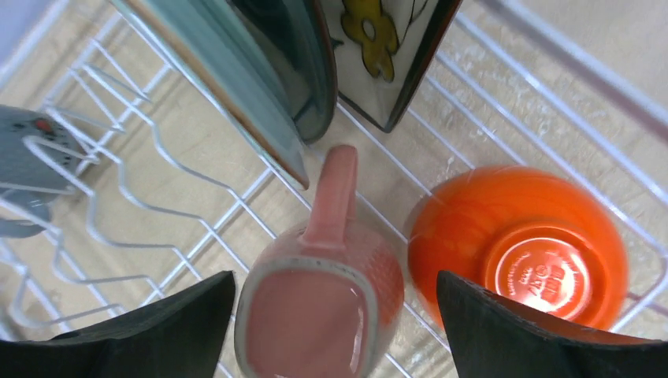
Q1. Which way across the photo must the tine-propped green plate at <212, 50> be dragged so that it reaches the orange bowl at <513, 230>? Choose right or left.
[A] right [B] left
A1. A

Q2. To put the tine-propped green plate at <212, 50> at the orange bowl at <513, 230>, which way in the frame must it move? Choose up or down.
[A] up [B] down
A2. B

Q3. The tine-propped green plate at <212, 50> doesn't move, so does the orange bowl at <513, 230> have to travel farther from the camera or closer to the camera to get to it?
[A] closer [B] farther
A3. A

